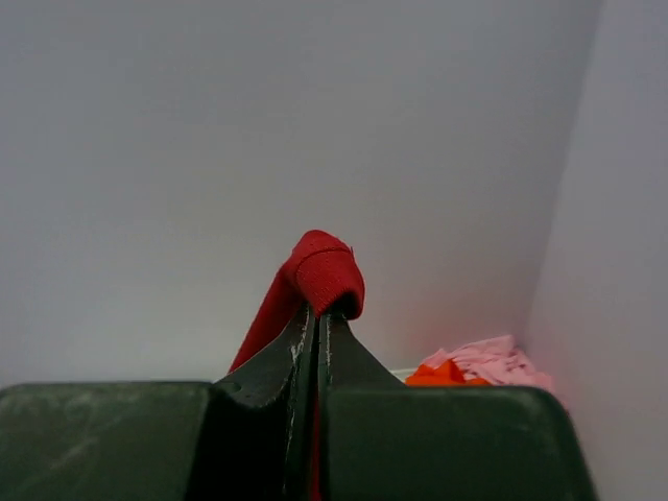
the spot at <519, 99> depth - 58.7 centimetres.
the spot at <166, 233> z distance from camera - 69.8 centimetres.
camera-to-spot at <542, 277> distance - 75.3 centimetres.
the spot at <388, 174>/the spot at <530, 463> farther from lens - The spot at <388, 174>.
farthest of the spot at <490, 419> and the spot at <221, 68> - The spot at <221, 68>.
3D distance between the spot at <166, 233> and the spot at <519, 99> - 59.1 centimetres.
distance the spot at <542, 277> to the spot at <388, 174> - 35.5 centimetres.
